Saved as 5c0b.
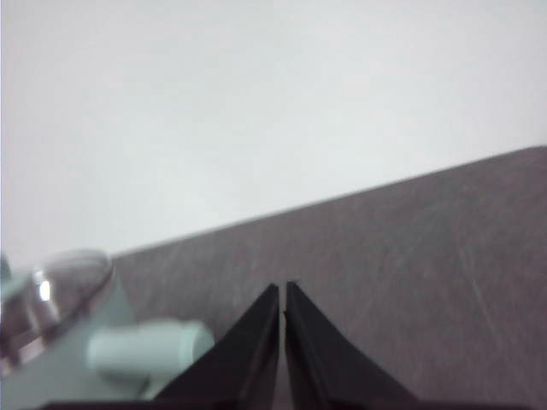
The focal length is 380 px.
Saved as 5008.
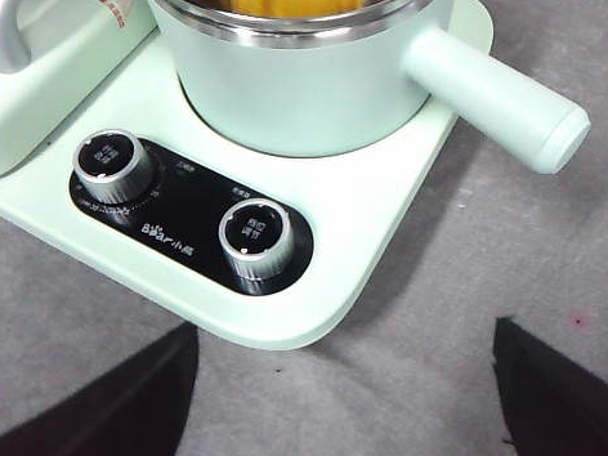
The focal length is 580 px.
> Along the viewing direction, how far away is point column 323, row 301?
26.7 cm
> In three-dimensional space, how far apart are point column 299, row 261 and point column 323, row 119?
7.0 cm
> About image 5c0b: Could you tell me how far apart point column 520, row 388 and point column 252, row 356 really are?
28.3 cm
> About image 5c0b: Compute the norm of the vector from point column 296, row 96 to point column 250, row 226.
25.6 cm
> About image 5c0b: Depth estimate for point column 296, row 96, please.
70.3 cm
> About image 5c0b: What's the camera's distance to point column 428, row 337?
34.5 cm
